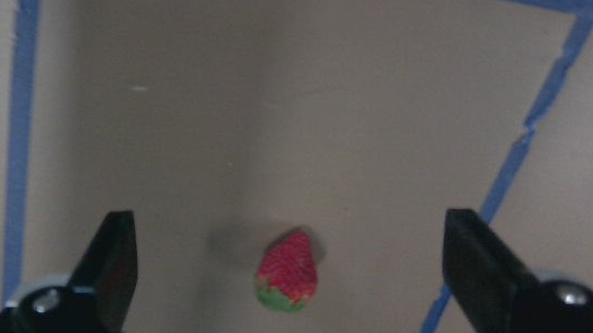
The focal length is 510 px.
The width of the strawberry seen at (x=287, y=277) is 29 mm.
